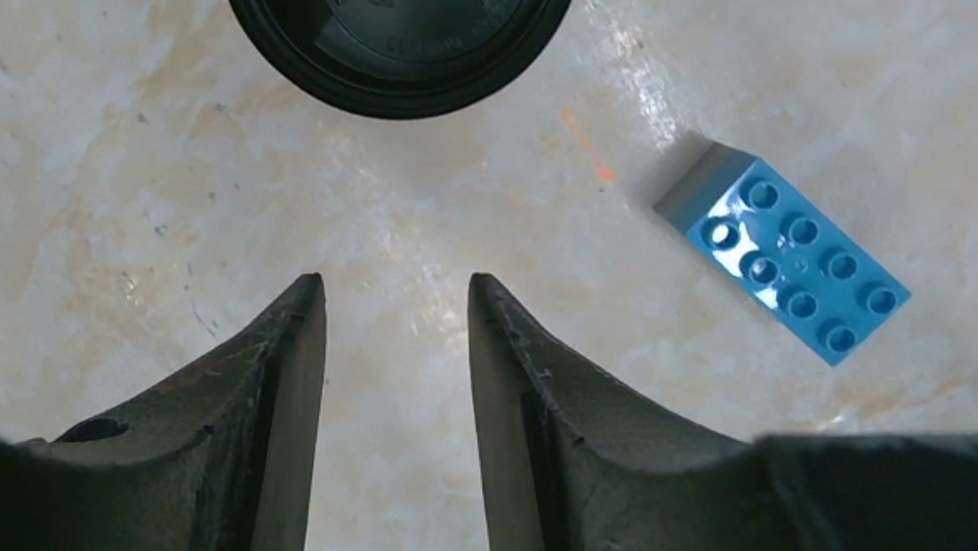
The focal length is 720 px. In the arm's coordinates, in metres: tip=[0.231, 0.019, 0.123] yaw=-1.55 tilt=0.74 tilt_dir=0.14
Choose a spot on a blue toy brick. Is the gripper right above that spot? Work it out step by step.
Blue toy brick: at (785, 251)
Spot straight below the gripper: (436, 202)
Offset right in the picture: about 0.106 m
Offset up in the picture: about -0.006 m
Picture right, in the arm's axes = (cos(yaw), sin(yaw)) = (cos(-1.55), sin(-1.55)) = (0.021, -1.000)
Picture up, in the arm's axes = (-sin(yaw), cos(yaw)) = (1.000, 0.021)
Move = offset right * picture right + offset up * picture up = 0.106 * (0.021, -1.000) + (-0.006) * (1.000, 0.021) = (-0.004, -0.106) m
Goal = tip + move = (0.231, 0.019) + (-0.004, -0.106) = (0.227, -0.087) m
Length of the move = sqrt((-0.004)^2 + (-0.106)^2) = 0.106 m
Lined up (within 0.02 m)? 0.106 >= 0.02, so no
